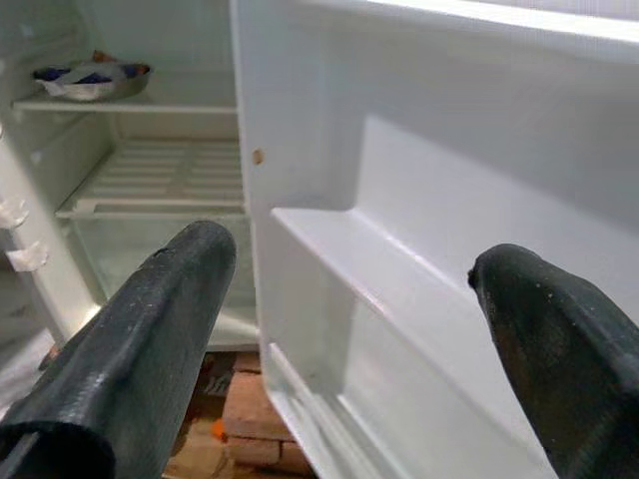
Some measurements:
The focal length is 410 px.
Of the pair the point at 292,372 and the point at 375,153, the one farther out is the point at 292,372.
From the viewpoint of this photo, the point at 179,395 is 2.9 inches away.
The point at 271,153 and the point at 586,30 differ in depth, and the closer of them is the point at 586,30.
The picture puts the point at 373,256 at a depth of 13.4 inches.
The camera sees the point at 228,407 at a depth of 26.6 inches.
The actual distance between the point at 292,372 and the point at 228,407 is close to 9.5 inches.
